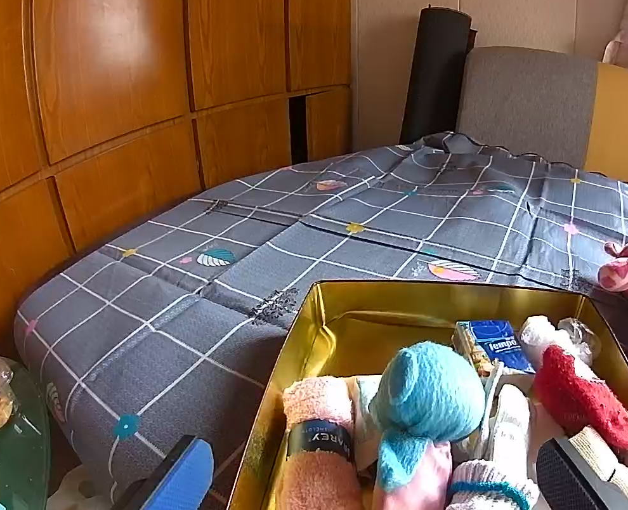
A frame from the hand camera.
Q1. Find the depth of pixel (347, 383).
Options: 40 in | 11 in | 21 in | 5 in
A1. 11 in

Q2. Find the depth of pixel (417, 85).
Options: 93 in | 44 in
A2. 44 in

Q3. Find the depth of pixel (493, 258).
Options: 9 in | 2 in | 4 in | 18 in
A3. 18 in

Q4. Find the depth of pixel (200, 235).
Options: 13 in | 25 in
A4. 25 in

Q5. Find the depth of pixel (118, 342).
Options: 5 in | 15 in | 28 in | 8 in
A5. 15 in

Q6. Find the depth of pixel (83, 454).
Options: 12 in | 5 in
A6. 12 in

